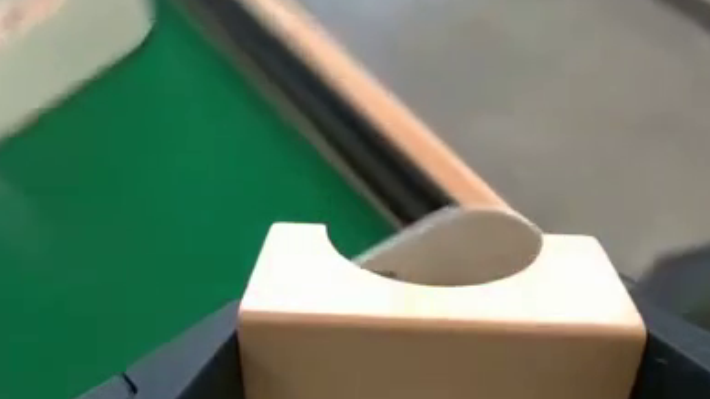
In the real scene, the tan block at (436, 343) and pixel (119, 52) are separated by 30.0 cm, point to point.
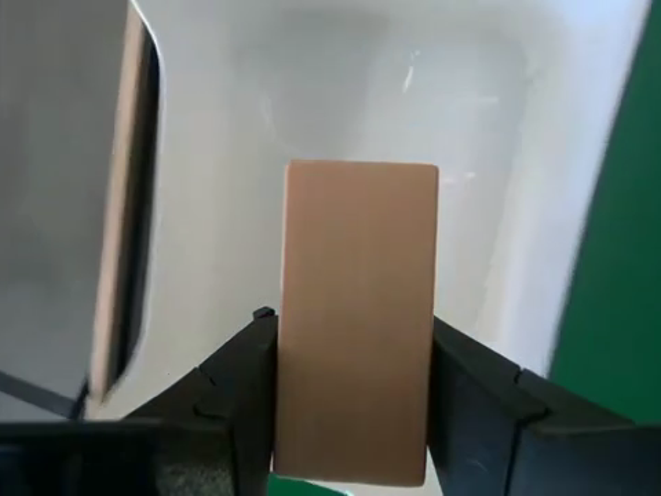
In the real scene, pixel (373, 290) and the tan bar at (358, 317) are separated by 0.6 cm, point to point.
